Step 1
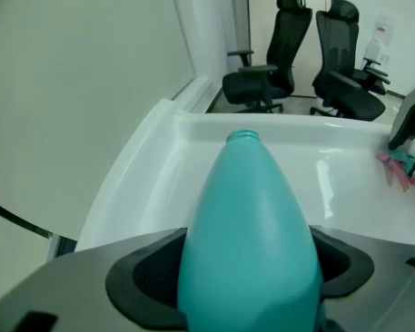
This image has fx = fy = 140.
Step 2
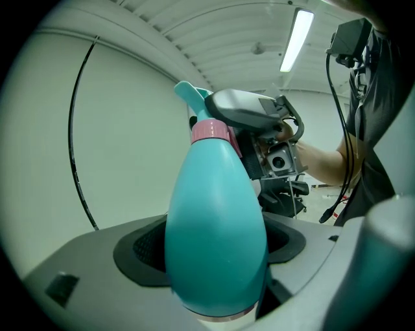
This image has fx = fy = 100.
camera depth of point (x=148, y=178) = 1.108 m
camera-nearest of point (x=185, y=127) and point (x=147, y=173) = Point (x=147, y=173)
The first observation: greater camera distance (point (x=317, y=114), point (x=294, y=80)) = Point (x=294, y=80)
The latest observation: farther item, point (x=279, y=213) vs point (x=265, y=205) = Point (x=265, y=205)
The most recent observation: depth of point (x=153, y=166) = 1.188 m
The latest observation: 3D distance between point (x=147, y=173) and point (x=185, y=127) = 1.157 m
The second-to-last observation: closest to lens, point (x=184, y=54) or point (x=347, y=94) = Point (x=347, y=94)
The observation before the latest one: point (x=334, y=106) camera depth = 0.699 m
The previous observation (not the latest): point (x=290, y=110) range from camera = 1.364 m
